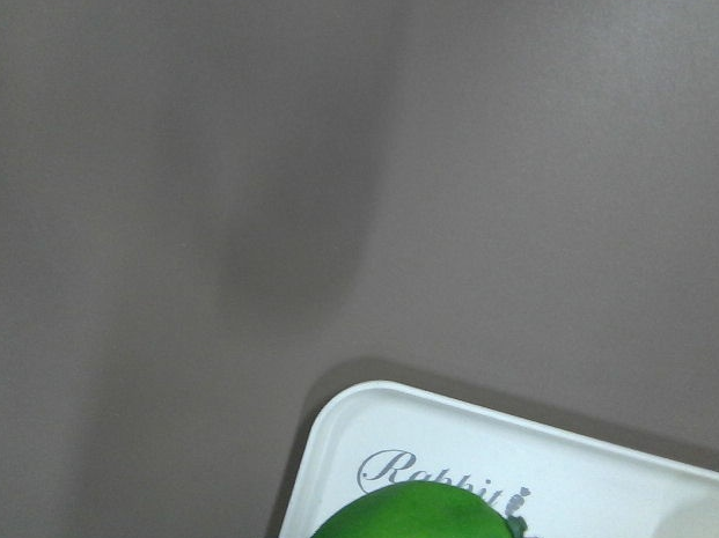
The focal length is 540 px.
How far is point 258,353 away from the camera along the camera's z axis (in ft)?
0.90

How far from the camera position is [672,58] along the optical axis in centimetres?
26.5

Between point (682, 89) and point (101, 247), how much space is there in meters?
0.30

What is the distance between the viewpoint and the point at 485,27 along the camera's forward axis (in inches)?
10.37

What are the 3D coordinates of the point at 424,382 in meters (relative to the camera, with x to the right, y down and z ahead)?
(0.033, 0.058, 0.276)

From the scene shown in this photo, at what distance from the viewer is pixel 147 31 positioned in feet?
0.86

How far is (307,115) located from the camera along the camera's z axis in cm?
26.6

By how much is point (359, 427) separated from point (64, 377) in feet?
0.50

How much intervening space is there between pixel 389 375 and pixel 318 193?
0.325 feet

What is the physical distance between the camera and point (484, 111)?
26.6 centimetres

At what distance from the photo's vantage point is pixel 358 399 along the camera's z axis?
0.27 meters

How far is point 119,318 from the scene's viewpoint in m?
0.27

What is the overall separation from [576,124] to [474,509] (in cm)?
19.4

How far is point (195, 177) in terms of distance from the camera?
26.8 centimetres

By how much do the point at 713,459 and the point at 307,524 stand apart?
0.704 feet

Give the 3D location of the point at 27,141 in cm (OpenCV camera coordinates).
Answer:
(-16.5, -6.3, 26.7)

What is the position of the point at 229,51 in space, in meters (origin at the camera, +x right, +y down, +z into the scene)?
(-0.063, -0.106, 0.264)

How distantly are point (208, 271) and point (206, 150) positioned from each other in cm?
6.0
